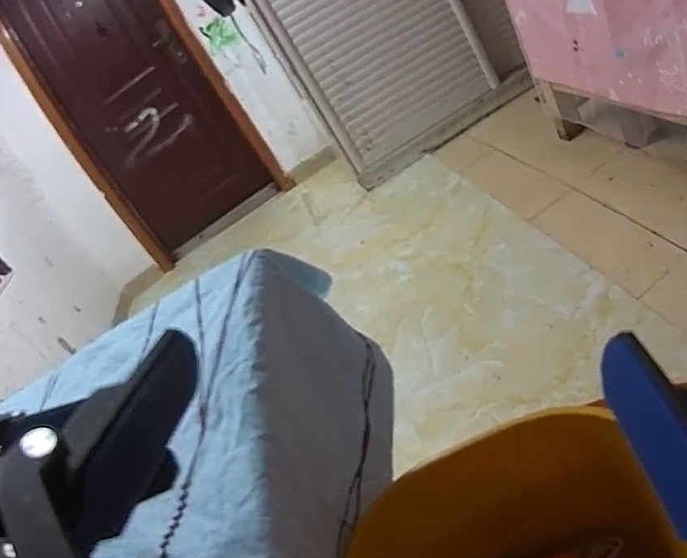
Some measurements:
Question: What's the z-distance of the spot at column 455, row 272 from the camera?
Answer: 146.7 centimeters

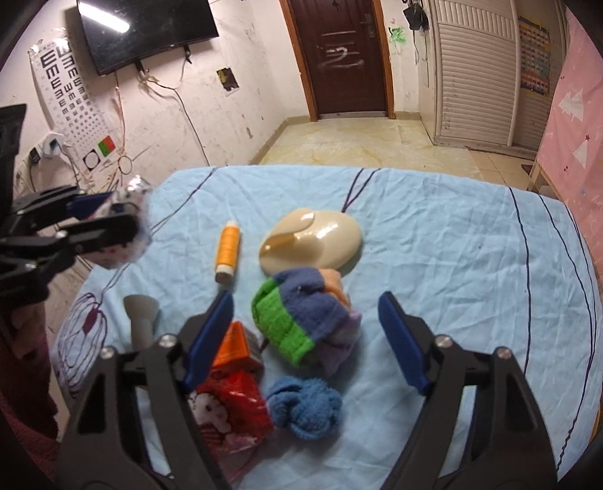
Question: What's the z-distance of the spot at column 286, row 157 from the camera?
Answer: 185.3 centimeters

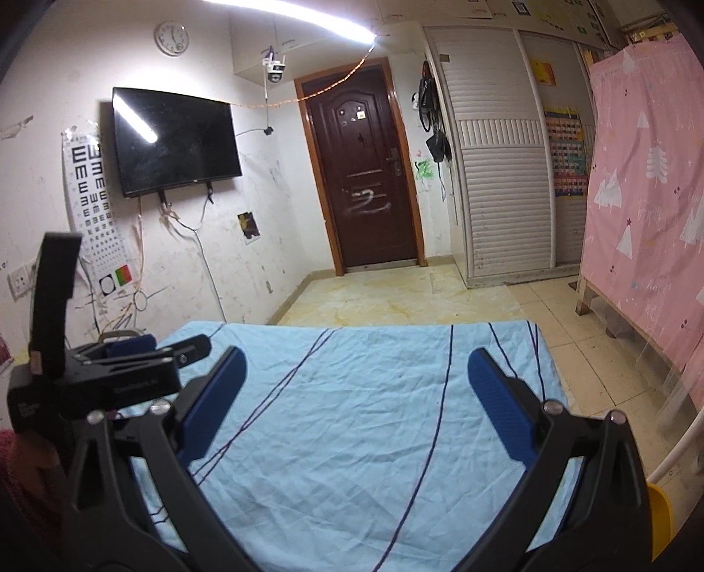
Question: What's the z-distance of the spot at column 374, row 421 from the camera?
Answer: 20.6 centimeters

